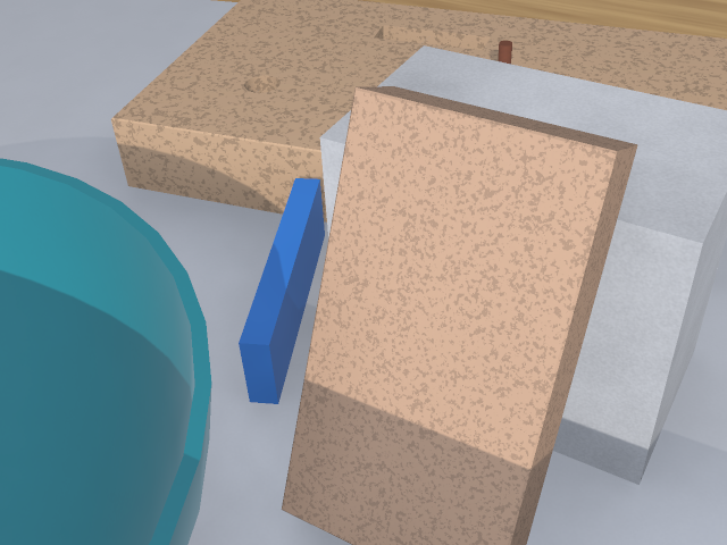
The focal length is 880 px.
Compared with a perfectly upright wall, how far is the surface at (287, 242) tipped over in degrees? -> 90
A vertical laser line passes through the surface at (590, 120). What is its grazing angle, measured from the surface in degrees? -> 90
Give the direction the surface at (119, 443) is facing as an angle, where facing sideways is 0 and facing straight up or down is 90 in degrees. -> 41
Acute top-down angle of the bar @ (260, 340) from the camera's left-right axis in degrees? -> 82
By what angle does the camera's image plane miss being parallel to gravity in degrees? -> 40
